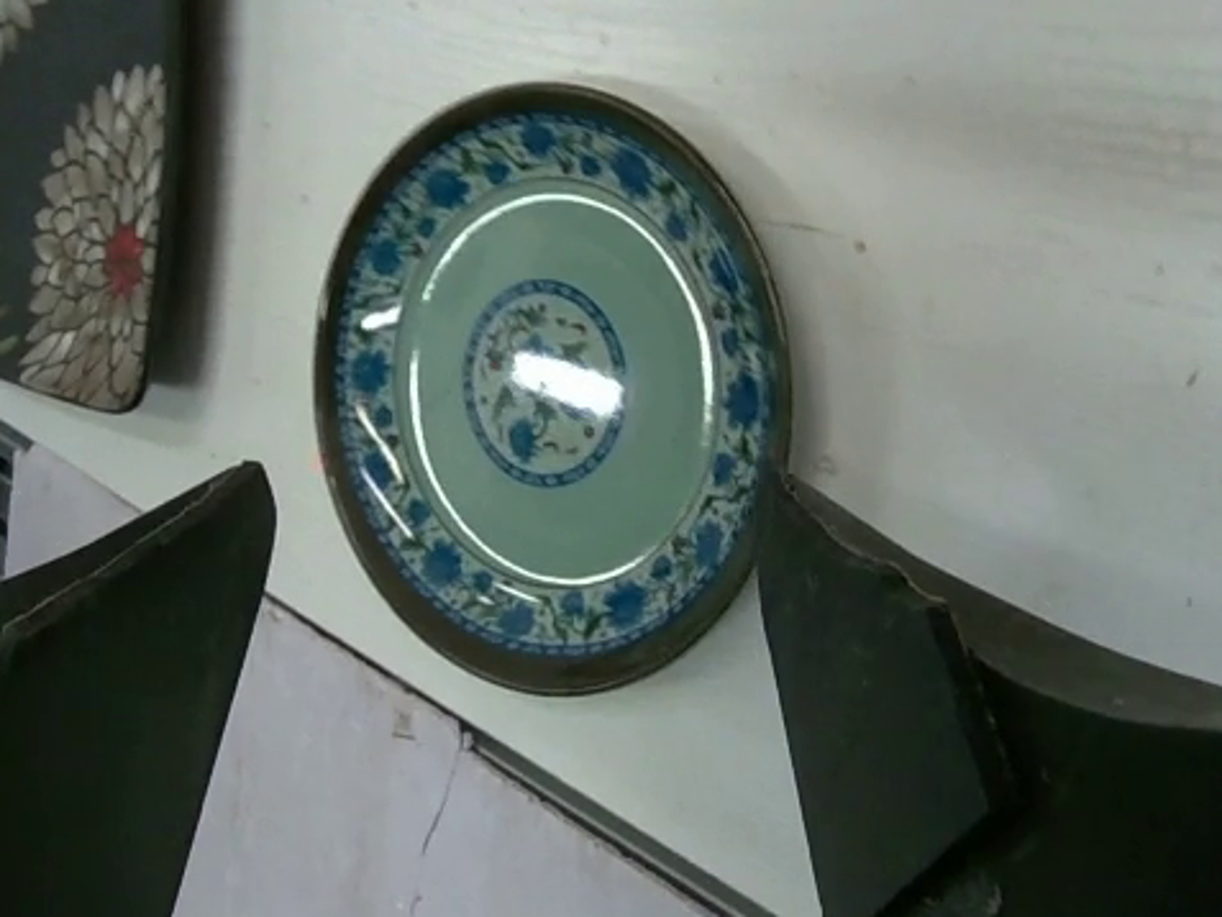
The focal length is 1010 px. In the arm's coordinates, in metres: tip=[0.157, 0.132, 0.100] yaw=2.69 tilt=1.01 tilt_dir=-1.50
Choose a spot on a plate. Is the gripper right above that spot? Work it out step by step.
Plate: pixel (549, 362)
Where the gripper would land: (770, 437)
Offset right in the picture ≈ -0.066 m
Offset up in the picture ≈ 0.015 m
Picture right, in the arm's axes = (cos(yaw), sin(yaw)) = (cos(2.69), sin(2.69)) = (-0.900, 0.436)
Picture up, in the arm's axes = (-sin(yaw), cos(yaw)) = (-0.436, -0.900)
Move = offset right × picture right + offset up × picture up = -0.066 × (-0.900, 0.436) + 0.015 × (-0.436, -0.900) = (0.053, -0.042) m
Goal = tip + move = (0.157, 0.132) + (0.053, -0.042) = (0.210, 0.090) m
Distance to move = √(0.053² + (-0.042)²) = 0.068 m
Lined up (within 0.02 m)? 0.068 ≥ 0.02, so no
